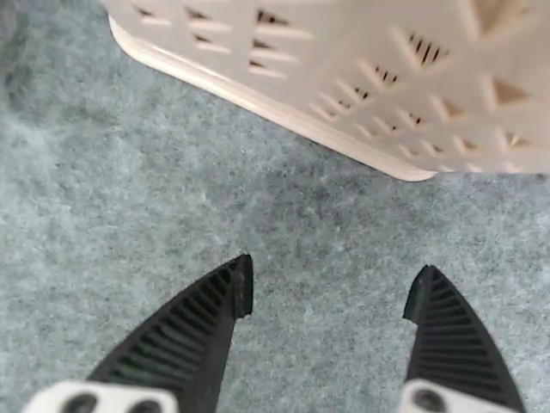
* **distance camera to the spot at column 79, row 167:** 15 centimetres.
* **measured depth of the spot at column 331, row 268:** 16 centimetres.
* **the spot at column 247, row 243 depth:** 15 centimetres.
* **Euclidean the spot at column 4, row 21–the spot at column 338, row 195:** 14 centimetres.
